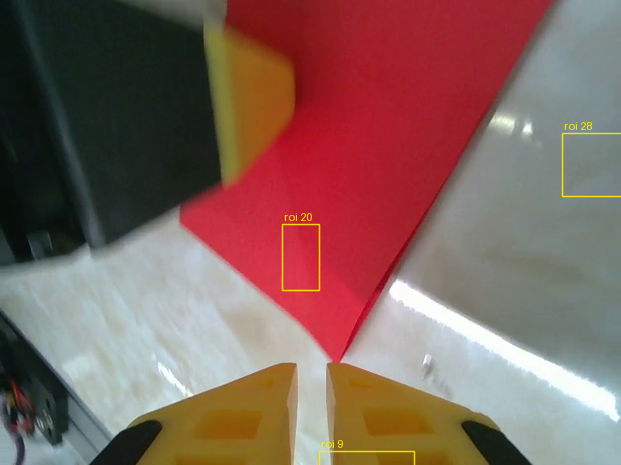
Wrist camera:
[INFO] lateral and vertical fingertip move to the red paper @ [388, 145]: Right by 1 inch; up by 2 inches
